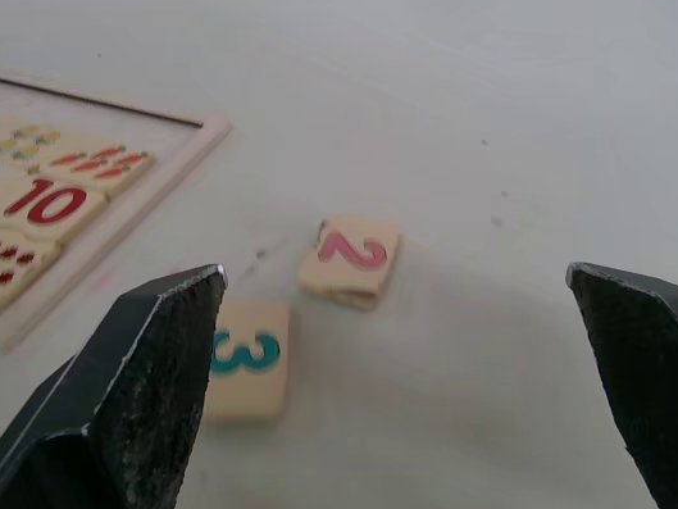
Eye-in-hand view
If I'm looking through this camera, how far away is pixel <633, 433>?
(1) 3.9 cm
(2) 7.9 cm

2

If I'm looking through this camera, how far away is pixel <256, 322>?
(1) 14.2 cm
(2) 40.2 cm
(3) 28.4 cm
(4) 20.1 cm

1

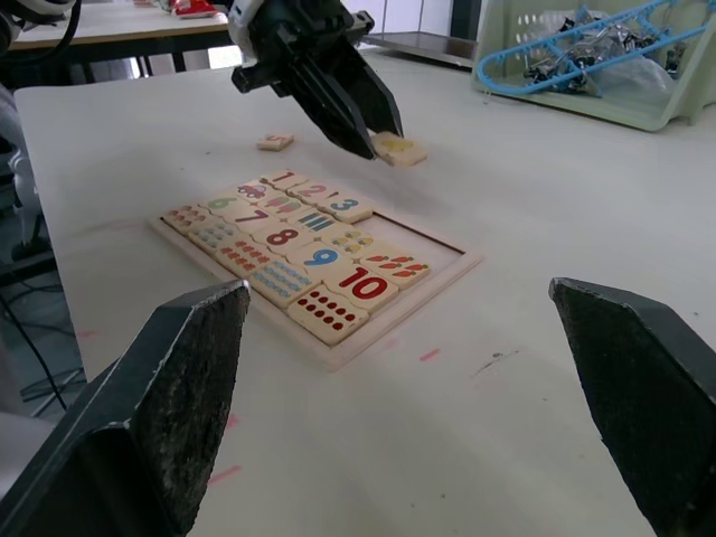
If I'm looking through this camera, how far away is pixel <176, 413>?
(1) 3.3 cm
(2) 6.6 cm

2

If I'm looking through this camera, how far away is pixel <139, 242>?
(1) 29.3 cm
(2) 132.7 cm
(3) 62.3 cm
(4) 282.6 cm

1

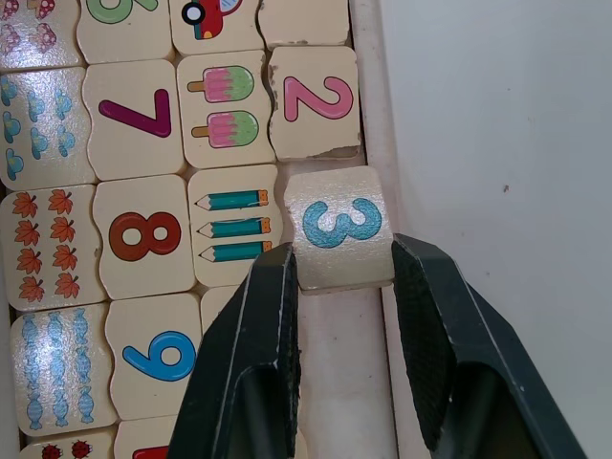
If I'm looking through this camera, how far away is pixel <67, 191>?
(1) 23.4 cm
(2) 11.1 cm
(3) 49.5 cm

2

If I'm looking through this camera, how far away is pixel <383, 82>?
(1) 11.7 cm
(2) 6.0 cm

1

